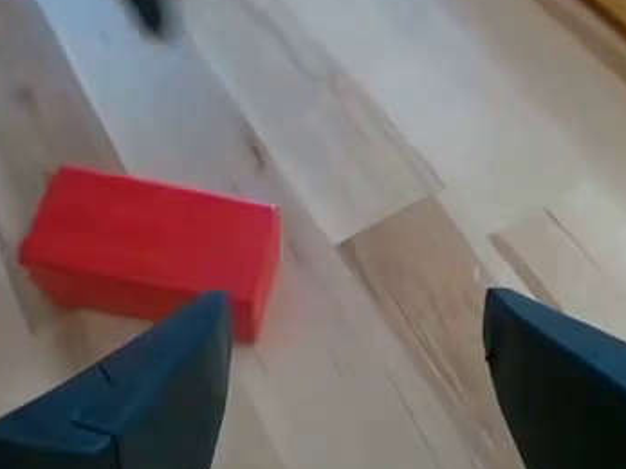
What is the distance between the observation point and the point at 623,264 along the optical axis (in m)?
0.185

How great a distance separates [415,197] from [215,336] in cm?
11.5

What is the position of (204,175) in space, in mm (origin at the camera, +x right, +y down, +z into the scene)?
(-35, -19, 191)

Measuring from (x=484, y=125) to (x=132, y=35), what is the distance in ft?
0.444

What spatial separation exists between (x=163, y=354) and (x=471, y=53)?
0.619 feet

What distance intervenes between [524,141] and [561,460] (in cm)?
14.6

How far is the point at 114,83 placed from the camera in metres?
0.208

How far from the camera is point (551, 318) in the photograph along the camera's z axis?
91 mm

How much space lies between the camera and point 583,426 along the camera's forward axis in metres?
0.075

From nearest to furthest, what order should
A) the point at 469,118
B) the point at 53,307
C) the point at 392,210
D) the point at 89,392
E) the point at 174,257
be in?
the point at 89,392, the point at 174,257, the point at 53,307, the point at 392,210, the point at 469,118

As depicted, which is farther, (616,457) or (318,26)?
(318,26)

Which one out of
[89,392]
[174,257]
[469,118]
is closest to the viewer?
[89,392]

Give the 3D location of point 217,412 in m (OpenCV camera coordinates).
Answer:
(-0.015, 0.029, 0.096)

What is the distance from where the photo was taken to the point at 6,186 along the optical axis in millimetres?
185

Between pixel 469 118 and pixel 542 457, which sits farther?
pixel 469 118

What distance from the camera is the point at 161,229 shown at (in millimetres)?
150

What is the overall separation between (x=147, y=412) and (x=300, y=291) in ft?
0.357

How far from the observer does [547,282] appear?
0.180 meters

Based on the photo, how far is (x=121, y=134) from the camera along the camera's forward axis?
0.197 meters

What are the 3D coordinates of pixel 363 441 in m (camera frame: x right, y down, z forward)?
(0.013, 0.054, 0.156)

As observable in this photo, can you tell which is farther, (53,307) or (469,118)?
(469,118)

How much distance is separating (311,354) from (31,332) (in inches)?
3.08

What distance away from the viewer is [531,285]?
180 millimetres
